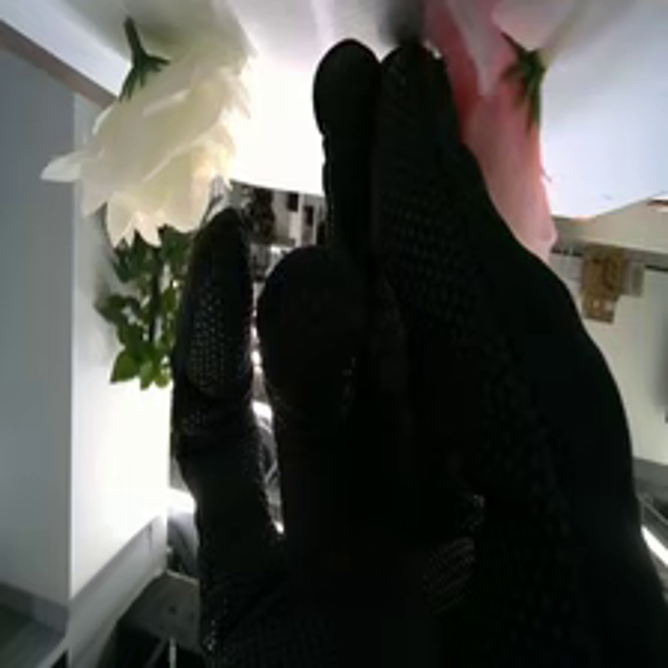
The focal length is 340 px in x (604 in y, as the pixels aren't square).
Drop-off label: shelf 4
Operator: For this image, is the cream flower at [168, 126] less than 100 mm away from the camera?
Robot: nope
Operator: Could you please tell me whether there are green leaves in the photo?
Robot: Yes, there are green leaves on the left side.
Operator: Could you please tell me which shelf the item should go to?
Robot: It should go to shelf 4.
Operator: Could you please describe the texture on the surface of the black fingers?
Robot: They have a bumpy texture made up of small raised dots.
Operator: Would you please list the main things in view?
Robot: In view are a black robotic or gloved hand, a cream flower, a pink flower, green leaves and white surfaces.
